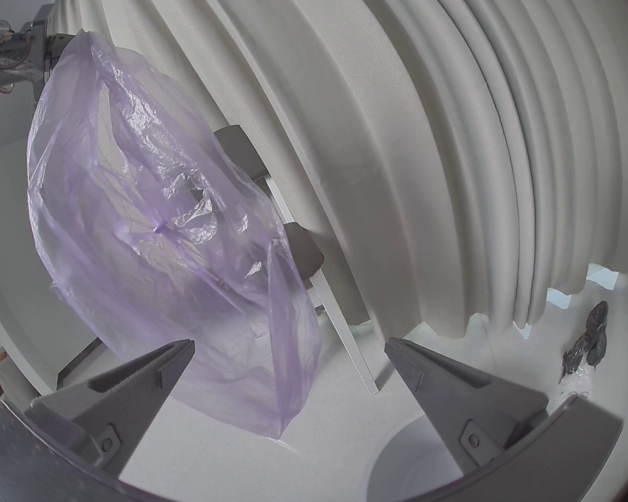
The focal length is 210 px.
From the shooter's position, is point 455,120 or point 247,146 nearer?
point 455,120

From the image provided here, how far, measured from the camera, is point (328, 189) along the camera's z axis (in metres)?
0.40

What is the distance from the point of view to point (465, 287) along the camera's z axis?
0.42m

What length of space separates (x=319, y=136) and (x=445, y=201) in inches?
10.45

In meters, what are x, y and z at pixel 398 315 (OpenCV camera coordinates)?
(0.236, 0.178, 0.553)

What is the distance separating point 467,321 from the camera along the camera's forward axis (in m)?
0.47

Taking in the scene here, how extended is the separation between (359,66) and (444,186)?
0.888ft

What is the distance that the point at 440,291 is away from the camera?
0.48m

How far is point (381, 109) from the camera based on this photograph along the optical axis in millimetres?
338

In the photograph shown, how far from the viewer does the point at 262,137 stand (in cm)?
47.3

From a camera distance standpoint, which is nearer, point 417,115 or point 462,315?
point 417,115

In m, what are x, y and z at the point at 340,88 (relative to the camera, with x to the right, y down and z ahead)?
(0.062, -0.328, 0.351)

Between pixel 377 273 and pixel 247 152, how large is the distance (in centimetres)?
50.0

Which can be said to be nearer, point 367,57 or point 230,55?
point 367,57

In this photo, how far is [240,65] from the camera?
0.39m

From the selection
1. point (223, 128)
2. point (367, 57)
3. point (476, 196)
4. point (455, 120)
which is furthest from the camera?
point (223, 128)

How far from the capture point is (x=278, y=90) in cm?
31.9

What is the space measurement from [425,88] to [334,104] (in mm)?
177

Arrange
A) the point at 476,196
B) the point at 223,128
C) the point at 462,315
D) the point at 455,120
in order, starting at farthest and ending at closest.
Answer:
the point at 223,128
the point at 462,315
the point at 476,196
the point at 455,120

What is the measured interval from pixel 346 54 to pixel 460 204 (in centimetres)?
37.2

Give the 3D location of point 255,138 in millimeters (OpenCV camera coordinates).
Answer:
(-150, -299, 493)

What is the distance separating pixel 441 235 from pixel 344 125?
0.30 metres

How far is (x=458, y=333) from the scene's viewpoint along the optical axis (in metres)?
0.49
